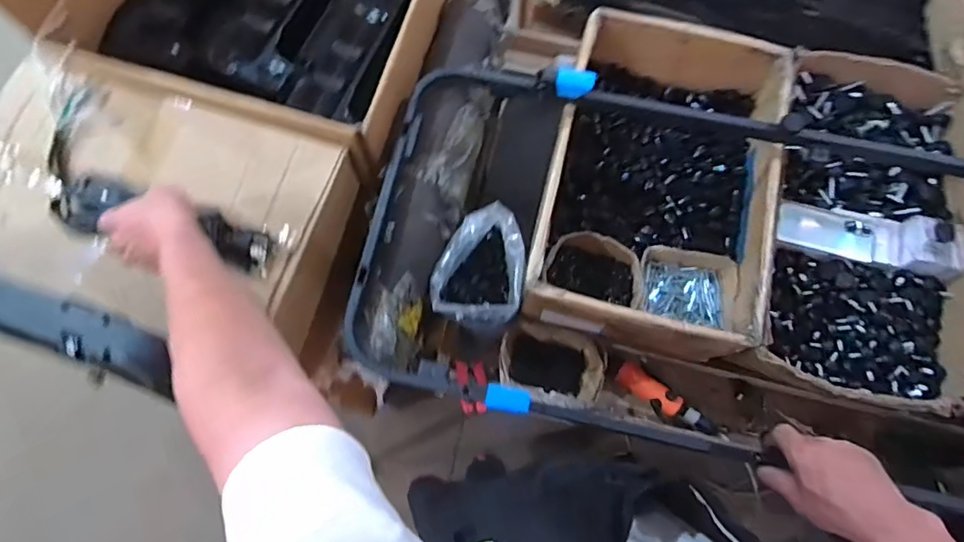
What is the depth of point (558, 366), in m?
0.861
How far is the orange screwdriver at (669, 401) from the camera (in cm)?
91.0
